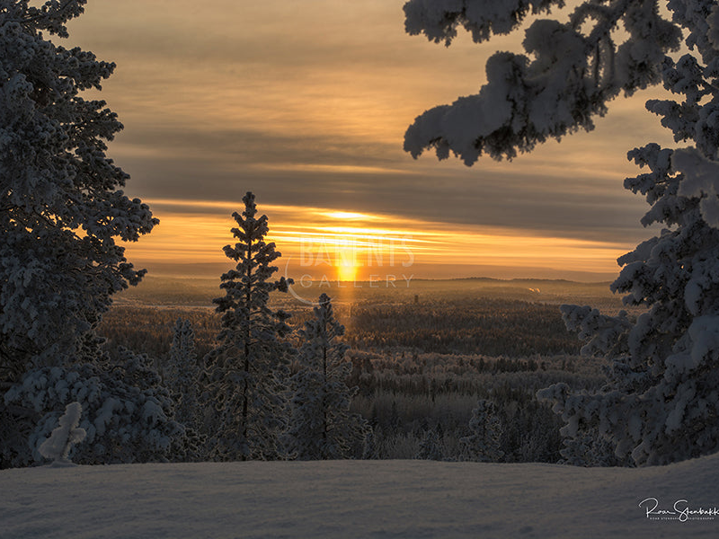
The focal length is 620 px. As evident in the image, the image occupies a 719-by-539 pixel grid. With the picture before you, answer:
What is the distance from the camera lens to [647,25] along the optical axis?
5.87 meters

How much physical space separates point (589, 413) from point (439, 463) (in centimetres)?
412

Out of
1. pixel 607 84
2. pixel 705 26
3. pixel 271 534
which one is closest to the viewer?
pixel 271 534

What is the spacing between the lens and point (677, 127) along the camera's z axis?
451 inches

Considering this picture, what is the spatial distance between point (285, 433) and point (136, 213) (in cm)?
1521

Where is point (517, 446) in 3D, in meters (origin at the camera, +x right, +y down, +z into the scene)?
(15.07, 16.98, 59.31)

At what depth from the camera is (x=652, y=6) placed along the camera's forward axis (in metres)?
5.87

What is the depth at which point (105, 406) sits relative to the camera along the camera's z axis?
12.3 metres

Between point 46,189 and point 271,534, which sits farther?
point 46,189

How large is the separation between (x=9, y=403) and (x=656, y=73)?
1341 cm

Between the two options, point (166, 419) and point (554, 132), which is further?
point (166, 419)

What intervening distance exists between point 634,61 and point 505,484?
4248 millimetres

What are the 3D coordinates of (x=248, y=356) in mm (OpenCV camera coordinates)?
(-4164, 3251, 23076)

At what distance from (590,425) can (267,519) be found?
7.72 metres

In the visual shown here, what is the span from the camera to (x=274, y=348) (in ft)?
76.0

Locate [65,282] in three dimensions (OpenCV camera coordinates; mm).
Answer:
(-6139, 272, 12777)

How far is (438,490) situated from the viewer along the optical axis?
5.89 meters

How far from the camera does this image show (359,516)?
5016 millimetres

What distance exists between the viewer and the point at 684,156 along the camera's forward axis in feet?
13.6

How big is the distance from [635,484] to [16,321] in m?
11.5

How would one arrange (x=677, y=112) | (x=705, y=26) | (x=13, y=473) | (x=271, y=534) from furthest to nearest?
(x=677, y=112), (x=705, y=26), (x=13, y=473), (x=271, y=534)

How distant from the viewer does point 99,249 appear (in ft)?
46.1

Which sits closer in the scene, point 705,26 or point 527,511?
point 527,511
